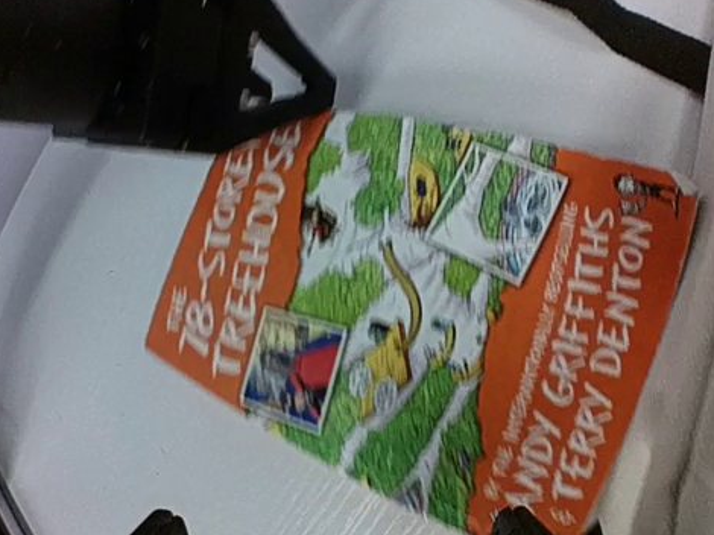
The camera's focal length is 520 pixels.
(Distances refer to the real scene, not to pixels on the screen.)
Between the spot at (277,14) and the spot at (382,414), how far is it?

6 inches.

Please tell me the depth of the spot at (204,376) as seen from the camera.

9 inches.

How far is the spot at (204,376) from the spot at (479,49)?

8 inches.

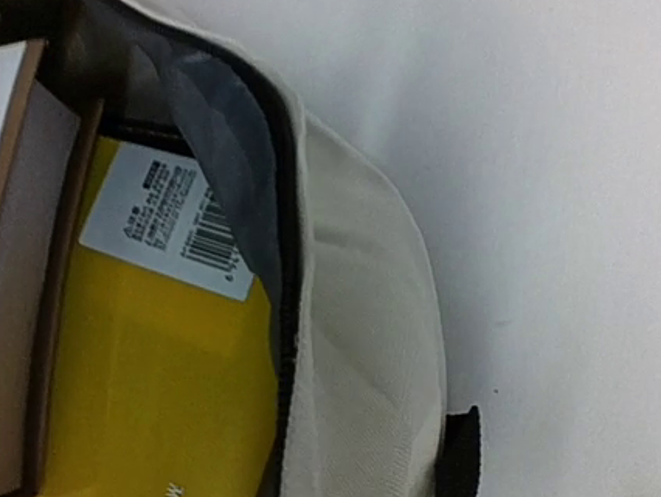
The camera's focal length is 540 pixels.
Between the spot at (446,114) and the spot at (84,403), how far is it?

7 inches.

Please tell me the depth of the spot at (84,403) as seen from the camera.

7 inches.

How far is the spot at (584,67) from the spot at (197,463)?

9 inches.

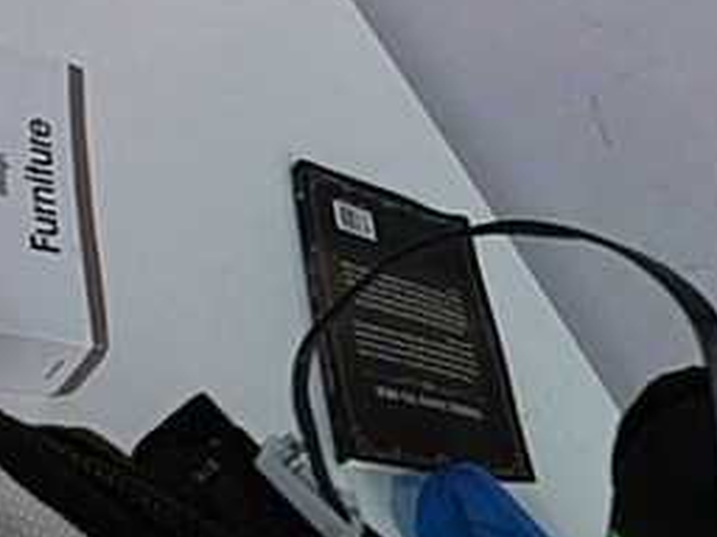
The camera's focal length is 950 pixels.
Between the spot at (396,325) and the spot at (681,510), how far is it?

16 inches.

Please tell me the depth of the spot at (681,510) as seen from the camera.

7 inches.

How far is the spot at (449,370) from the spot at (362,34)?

13 inches.

